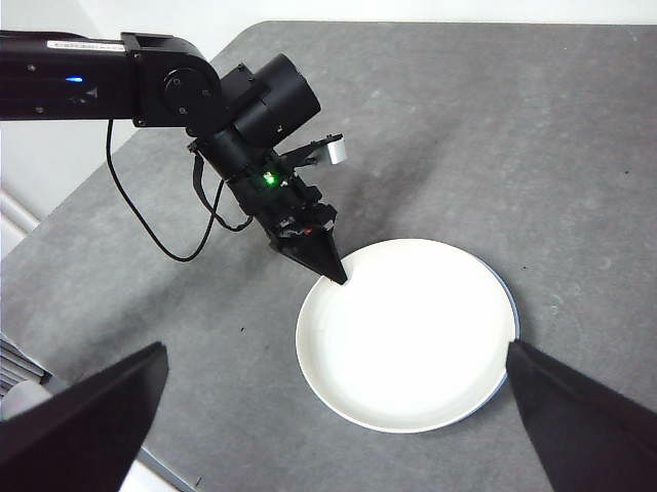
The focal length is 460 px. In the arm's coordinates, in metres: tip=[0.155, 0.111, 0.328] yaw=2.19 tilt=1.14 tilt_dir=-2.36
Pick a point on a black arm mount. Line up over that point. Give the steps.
Black arm mount: pixel (151, 79)
Where the gripper would land: below the picture
Gap right in the picture ~ -0.153 m
Gap up in the picture ~ 0.260 m
Picture right, in the arm's axes = (cos(yaw), sin(yaw)) = (cos(2.19), sin(2.19)) = (-0.580, 0.814)
Picture up, in the arm's axes = (-sin(yaw), cos(yaw)) = (-0.814, -0.580)
Move = gap right * picture right + gap up * picture up = -0.153 * (-0.580, 0.814) + 0.260 * (-0.814, -0.580) = (-0.123, -0.275) m
Target = tip + move = (0.155, 0.111) + (-0.123, -0.275) = (0.032, -0.164) m
Distance to move = sqrt((-0.123)**2 + (-0.275)**2) = 0.301 m
Lined up before moving (within 0.02 m)? 0.301 >= 0.02, so no
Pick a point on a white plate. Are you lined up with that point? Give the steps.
White plate: pixel (402, 343)
Where the gripper would land: below the picture
Gap right in the picture ~ -0.033 m
Gap up in the picture ~ 0.169 m
Picture right, in the arm's axes = (cos(yaw), sin(yaw)) = (cos(2.19), sin(2.19)) = (-0.580, 0.814)
Picture up, in the arm's axes = (-sin(yaw), cos(yaw)) = (-0.814, -0.580)
Move = gap right * picture right + gap up * picture up = -0.033 * (-0.580, 0.814) + 0.169 * (-0.814, -0.580) = (-0.118, -0.125) m
Target = tip + move = (0.155, 0.111) + (-0.118, -0.125) = (0.037, -0.014) m
Distance to move = sqrt((-0.118)**2 + (-0.125)**2) = 0.172 m
Lined up (within 0.02 m)? 0.172 >= 0.02, so no
